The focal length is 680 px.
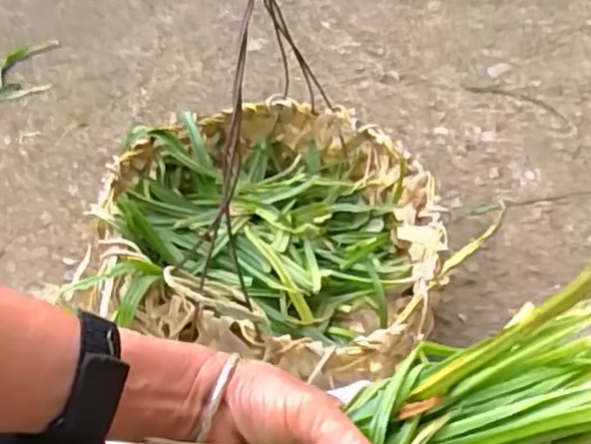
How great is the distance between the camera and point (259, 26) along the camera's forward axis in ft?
4.548

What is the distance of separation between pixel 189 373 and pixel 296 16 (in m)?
1.164

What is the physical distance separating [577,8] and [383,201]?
80.2 cm

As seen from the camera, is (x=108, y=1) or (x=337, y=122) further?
(x=108, y=1)

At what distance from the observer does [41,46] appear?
4.295ft

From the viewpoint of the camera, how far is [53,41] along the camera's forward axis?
1.319m

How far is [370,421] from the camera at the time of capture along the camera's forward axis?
1.141 feet

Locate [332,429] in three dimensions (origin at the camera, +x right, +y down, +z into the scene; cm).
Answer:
(1.8, 9.9, 32.7)

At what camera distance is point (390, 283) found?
2.742ft

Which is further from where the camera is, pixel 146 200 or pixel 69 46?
pixel 69 46

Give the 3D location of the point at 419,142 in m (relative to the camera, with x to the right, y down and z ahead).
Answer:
(0.196, -0.127, 1.104)

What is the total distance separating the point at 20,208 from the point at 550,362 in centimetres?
84.0

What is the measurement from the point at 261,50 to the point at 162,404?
1.051 meters

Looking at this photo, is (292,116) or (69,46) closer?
(292,116)

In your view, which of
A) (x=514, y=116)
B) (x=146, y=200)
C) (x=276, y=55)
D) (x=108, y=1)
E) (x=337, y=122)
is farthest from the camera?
(x=108, y=1)

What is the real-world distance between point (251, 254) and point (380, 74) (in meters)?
0.580

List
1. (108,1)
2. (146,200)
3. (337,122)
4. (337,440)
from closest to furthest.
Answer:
1. (337,440)
2. (146,200)
3. (337,122)
4. (108,1)

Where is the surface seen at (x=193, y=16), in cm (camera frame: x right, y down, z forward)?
(-21.9, -43.9, 144.7)

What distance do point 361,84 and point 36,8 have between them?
0.760 metres

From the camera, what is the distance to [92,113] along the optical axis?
3.790ft

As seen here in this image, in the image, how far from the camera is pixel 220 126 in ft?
3.269

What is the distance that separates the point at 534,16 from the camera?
141.6 centimetres

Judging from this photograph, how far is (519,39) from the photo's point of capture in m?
1.345
